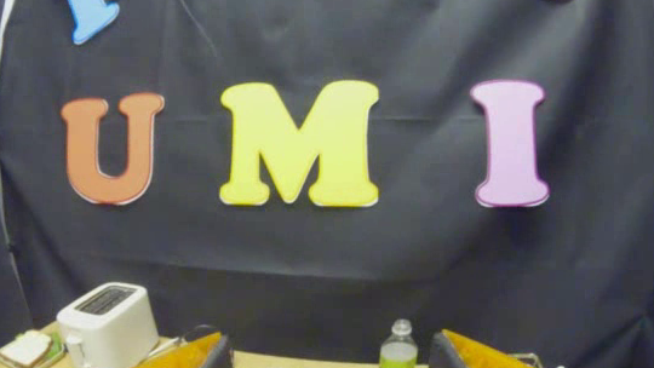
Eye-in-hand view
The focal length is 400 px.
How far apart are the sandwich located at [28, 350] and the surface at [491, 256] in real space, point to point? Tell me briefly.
That's roughly 106.1 centimeters.

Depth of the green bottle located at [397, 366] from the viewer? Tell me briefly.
Estimated at 56.4 centimeters.

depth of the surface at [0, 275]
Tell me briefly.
It's about 82.9 centimeters away.

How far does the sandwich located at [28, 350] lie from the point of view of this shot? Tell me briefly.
Depth: 57.7 centimeters.

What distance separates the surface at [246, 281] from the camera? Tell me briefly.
The depth is 87.1 centimeters.

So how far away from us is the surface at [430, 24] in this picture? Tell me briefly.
Approximately 79.6 centimeters.

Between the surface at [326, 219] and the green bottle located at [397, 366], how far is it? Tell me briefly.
About 39.5 centimeters.

